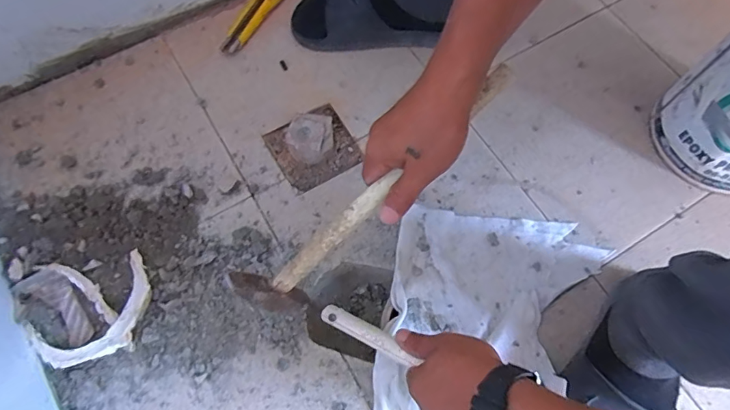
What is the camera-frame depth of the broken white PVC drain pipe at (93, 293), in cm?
49.8
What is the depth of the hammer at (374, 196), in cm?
43.3
